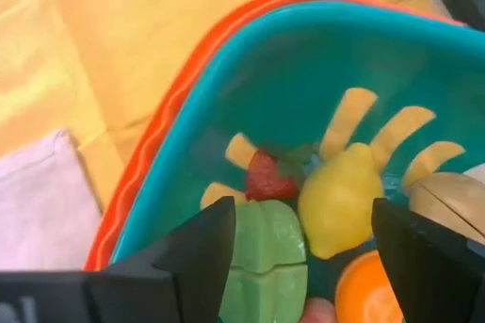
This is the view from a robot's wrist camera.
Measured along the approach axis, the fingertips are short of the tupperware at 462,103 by 2.6 cm.
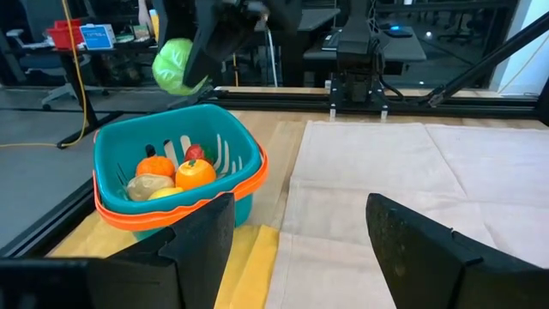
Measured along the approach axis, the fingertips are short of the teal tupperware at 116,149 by 25.3 cm.
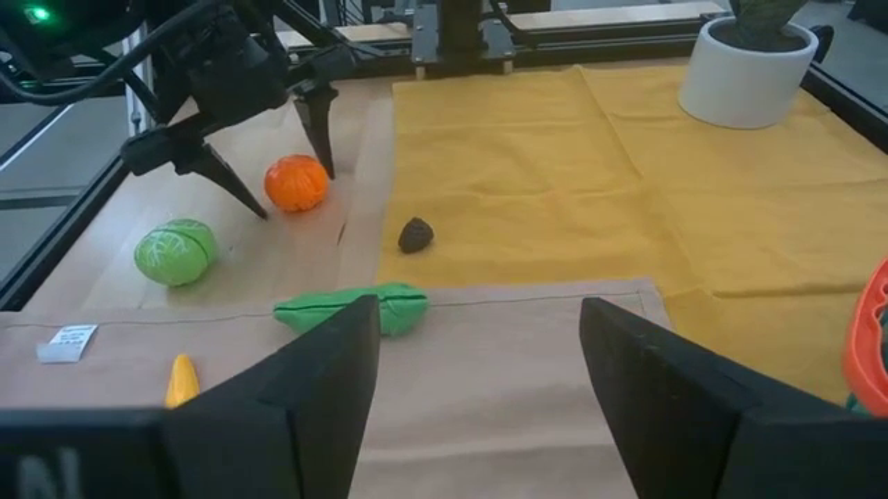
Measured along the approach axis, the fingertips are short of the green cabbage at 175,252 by 19.3 cm.
